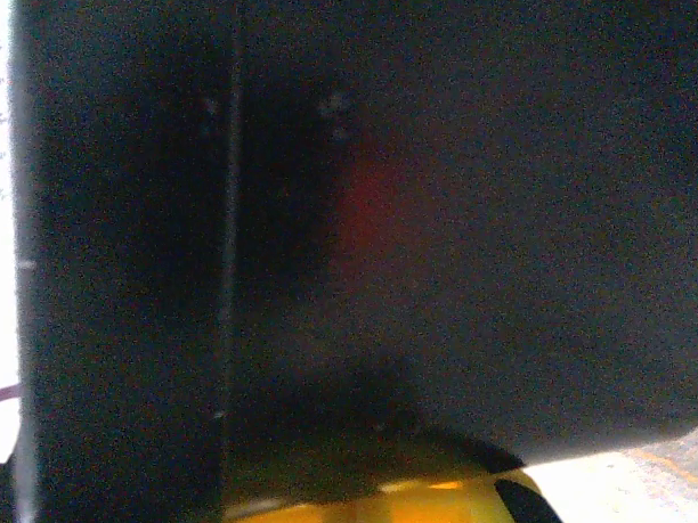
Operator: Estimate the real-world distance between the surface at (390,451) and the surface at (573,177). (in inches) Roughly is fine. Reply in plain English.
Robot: The Euclidean distance from the surface at (390,451) to the surface at (573,177) measures 2 inches.
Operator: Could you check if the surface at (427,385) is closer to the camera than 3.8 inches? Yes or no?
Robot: Yes.
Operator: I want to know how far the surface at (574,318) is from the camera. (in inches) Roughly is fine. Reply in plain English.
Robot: The scene depth at the surface at (574,318) is 3 inches.
